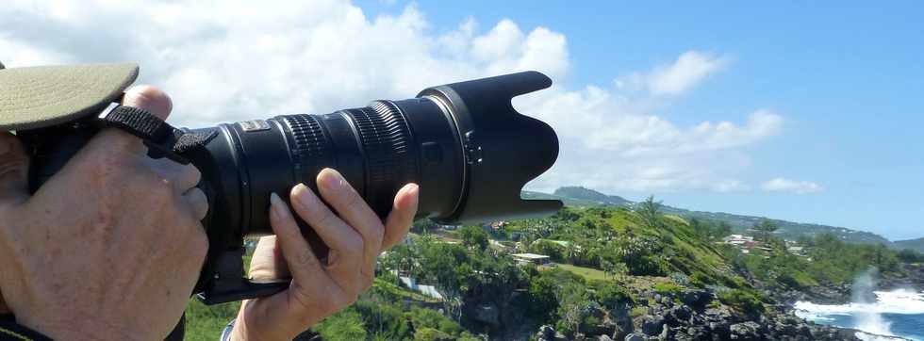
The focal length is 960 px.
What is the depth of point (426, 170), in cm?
71.7
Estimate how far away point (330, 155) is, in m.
0.680
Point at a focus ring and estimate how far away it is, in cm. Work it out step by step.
Position in the image: (385, 151)
Edge pixels: (379, 101), (387, 213)
Size in pixels = √((387 - 379)² + (213 - 101)²) = 112 px
Physical size ≈ 8.3 cm
Depth = focal length × physical size / size in pixels = 960 × 8.3 / 112 = 71.1 cm
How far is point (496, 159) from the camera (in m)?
0.737
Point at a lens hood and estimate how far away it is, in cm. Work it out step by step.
Position in the image: (497, 146)
Edge pixels: (489, 78), (506, 218)
Size in pixels = √((506 - 489)² + (218 - 78)²) = 141 px
Physical size ≈ 11.0 cm
Depth = focal length × physical size / size in pixels = 960 × 11.0 / 141 = 74.9 cm
